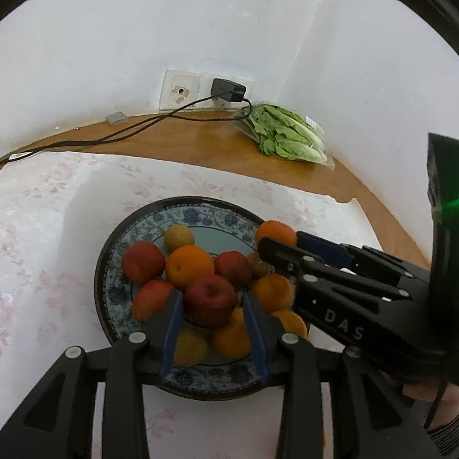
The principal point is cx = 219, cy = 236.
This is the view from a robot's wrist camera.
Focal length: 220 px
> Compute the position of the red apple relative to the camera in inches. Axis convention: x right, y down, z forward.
[0.0, 1.2, 4.3]
